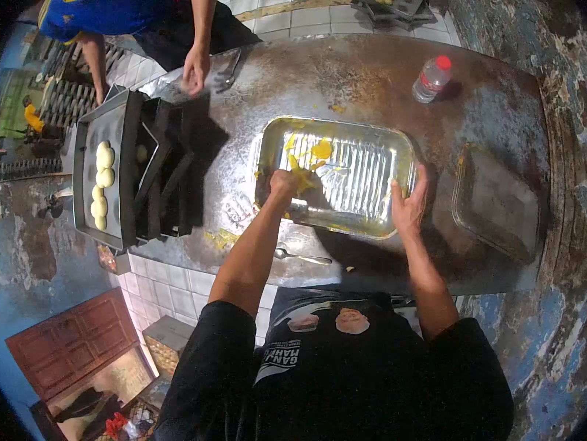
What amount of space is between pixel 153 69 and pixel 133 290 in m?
2.436

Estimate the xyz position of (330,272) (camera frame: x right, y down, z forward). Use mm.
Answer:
(109, 154, 650)

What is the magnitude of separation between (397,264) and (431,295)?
226 mm

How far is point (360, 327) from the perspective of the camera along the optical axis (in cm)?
32.4

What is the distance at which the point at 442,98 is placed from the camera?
1.581ft

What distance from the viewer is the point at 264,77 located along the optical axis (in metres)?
0.594

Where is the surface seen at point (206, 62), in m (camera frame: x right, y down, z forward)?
(-0.255, -0.451, 0.495)

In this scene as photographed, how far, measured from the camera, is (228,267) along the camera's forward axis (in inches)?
13.74

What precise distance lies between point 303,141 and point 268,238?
1.062ft

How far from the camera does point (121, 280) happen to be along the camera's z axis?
2.080 metres

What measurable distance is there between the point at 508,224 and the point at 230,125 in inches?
36.58

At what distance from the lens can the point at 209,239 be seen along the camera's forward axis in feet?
2.395

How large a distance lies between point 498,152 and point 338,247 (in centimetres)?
59.3

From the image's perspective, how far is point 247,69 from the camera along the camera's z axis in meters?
0.601

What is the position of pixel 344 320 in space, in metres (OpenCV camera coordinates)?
(0.086, 0.172, 0.352)

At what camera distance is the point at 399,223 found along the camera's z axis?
455 mm

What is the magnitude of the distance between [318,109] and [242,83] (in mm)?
267

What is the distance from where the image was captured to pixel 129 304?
2159mm
